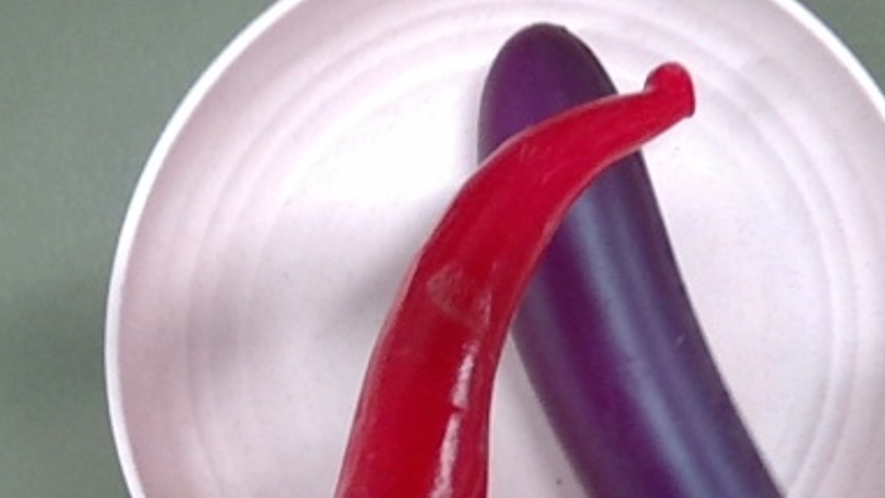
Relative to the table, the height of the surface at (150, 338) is 20 mm.
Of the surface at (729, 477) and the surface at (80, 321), the surface at (729, 477) is higher.
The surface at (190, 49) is 0 mm above the table.
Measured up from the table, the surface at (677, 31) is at 15 mm.
